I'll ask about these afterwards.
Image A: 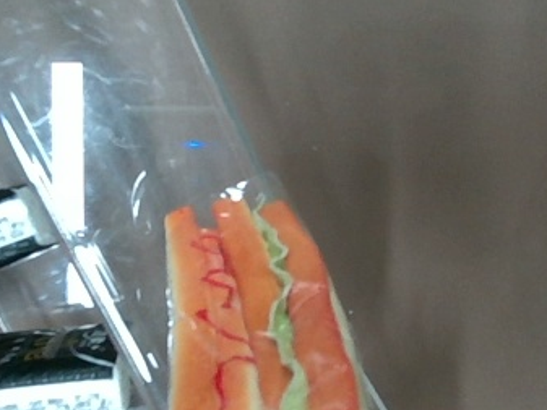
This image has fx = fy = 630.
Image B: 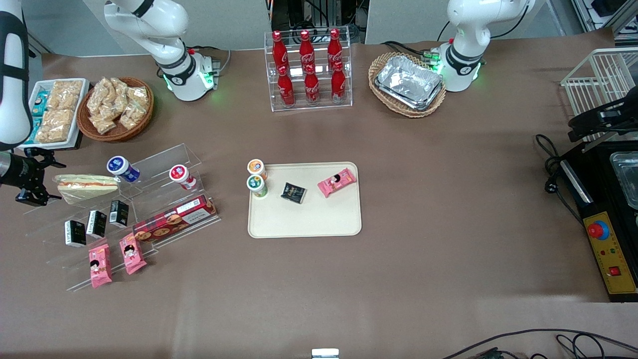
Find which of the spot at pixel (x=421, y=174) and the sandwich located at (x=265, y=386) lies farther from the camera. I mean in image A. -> The spot at pixel (x=421, y=174)
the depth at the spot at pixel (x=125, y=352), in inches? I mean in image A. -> 10.0 inches
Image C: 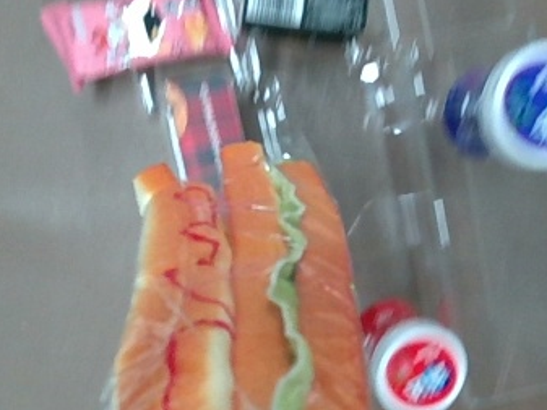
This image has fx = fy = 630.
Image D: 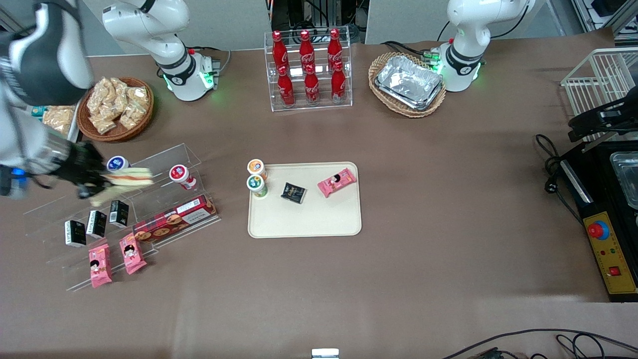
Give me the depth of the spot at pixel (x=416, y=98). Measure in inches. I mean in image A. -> 15.2 inches
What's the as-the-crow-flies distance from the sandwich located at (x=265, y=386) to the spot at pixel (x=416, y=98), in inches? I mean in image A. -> 10.8 inches
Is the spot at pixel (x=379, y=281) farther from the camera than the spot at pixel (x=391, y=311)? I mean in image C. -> Yes
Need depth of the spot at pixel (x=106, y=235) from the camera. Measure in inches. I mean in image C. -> 20.4 inches
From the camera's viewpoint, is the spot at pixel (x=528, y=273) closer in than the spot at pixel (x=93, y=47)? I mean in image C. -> No
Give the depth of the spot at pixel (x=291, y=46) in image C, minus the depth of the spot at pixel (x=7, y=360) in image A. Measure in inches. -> 9.4 inches
